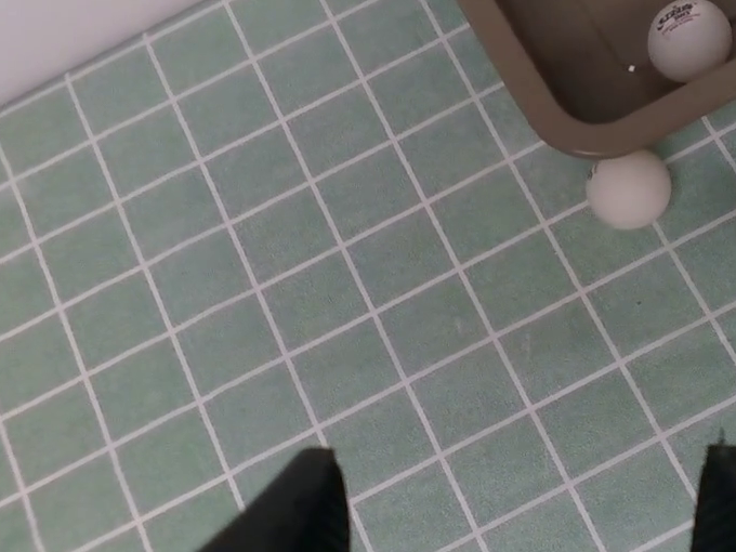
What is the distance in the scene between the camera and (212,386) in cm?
49.8

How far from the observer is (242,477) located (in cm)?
48.1

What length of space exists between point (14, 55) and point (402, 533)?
0.32m

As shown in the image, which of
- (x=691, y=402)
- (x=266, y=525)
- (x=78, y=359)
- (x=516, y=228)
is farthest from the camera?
(x=78, y=359)

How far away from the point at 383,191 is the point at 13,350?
20.5 centimetres

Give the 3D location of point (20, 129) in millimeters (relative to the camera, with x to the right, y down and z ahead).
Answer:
(-187, -80, 565)

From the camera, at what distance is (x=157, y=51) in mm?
558

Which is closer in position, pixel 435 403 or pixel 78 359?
pixel 435 403

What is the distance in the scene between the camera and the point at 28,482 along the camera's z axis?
0.51 metres

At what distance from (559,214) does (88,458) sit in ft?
0.85

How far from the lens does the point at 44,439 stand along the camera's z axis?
0.51 meters

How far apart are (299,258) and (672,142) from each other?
0.647ft

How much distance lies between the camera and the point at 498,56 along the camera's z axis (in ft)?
1.35

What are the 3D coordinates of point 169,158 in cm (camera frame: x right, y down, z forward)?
(-10.4, -6.2, 53.8)

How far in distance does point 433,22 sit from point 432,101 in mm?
46

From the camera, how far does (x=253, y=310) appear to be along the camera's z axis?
1.651 ft

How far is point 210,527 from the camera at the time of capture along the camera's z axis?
47.8 centimetres

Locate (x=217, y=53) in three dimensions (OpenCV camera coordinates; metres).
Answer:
(-0.081, -0.121, 0.549)

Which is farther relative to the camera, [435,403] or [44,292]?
[44,292]

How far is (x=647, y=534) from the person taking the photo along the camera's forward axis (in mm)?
427

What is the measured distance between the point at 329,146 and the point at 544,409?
178mm

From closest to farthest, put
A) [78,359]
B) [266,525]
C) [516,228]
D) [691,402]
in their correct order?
[266,525], [691,402], [516,228], [78,359]

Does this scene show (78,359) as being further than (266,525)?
Yes
